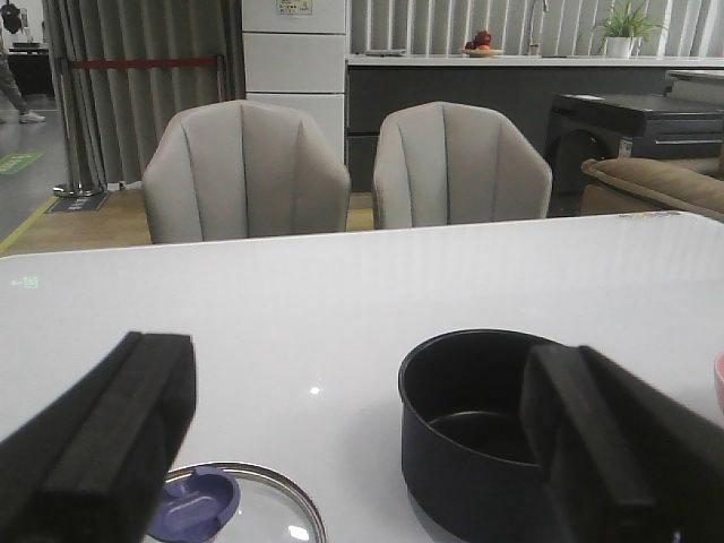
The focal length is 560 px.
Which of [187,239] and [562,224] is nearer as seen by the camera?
[562,224]

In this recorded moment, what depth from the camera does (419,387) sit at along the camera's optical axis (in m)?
0.481

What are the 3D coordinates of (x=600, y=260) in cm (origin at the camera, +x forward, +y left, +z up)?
(87.2, -36.9, -1.9)

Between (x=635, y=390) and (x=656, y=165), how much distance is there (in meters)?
1.733

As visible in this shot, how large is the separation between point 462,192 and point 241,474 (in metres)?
1.067

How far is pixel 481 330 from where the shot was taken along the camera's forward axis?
0.492 metres

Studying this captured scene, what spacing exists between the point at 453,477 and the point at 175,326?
1.344 feet

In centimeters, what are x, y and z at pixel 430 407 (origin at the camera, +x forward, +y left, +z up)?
(50.4, -6.1, -14.3)

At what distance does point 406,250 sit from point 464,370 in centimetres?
40.5

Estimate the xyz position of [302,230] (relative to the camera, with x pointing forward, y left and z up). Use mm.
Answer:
(1313, 142, 44)

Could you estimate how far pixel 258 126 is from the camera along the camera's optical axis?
130.3 cm

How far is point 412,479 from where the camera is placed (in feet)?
1.370

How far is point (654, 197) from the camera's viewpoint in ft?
5.083

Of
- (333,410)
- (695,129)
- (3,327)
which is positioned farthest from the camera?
(695,129)

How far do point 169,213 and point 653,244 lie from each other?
3.059ft

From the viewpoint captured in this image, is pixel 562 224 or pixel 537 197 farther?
pixel 537 197

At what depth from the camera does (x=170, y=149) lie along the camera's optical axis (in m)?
1.202

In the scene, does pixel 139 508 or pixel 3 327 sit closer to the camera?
pixel 139 508

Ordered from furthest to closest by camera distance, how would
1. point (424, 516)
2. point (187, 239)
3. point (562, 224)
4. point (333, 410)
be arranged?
point (187, 239) > point (562, 224) > point (333, 410) > point (424, 516)

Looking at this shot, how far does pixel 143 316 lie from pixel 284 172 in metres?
0.678

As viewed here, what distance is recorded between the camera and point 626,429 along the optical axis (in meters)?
0.087

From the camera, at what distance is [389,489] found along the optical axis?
436 millimetres

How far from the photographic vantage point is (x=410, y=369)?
45.0cm
